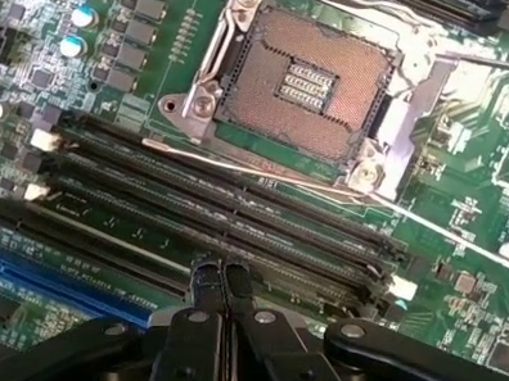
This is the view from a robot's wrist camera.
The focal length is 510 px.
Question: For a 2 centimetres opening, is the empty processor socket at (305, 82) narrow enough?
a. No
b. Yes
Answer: a. No

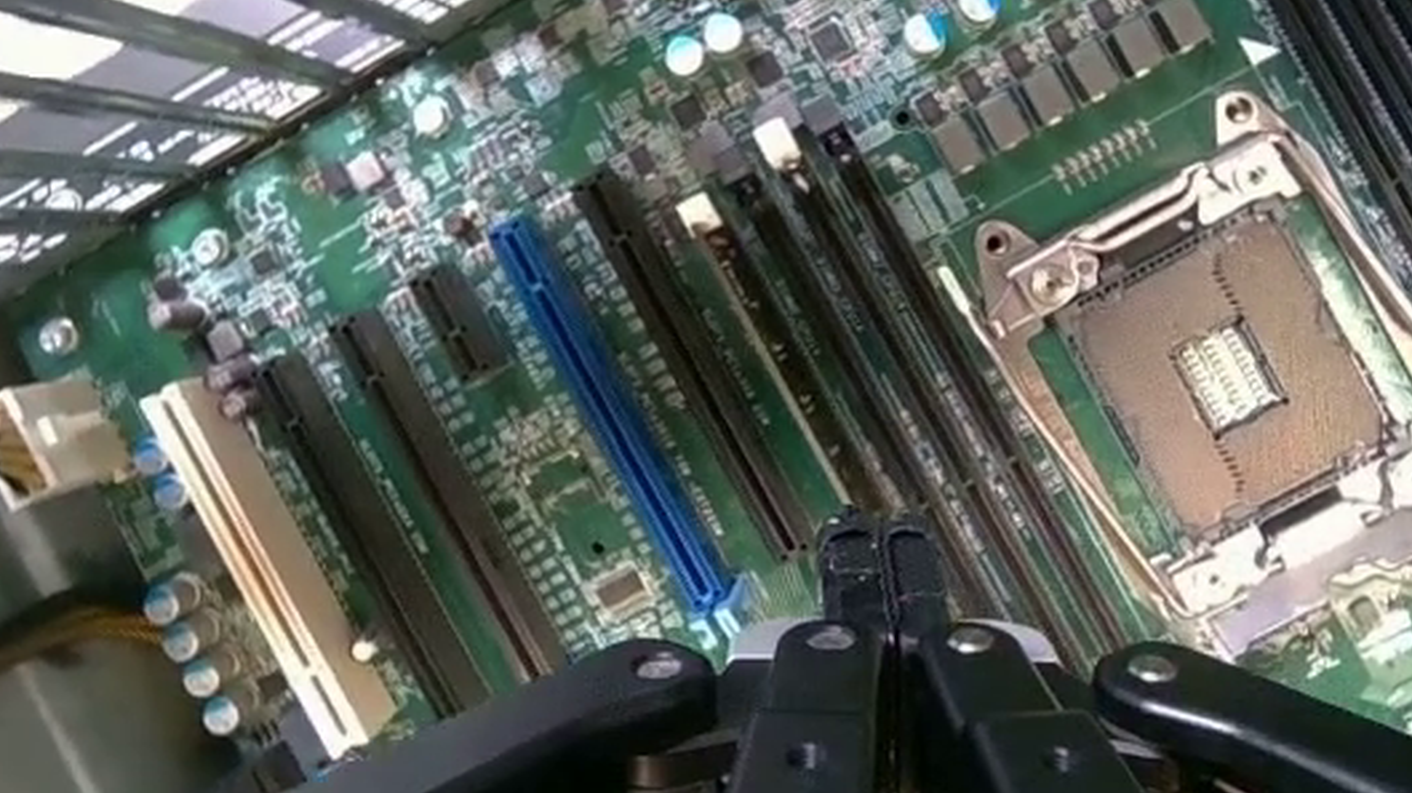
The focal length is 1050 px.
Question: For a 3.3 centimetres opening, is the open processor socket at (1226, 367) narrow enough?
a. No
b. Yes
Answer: a. No

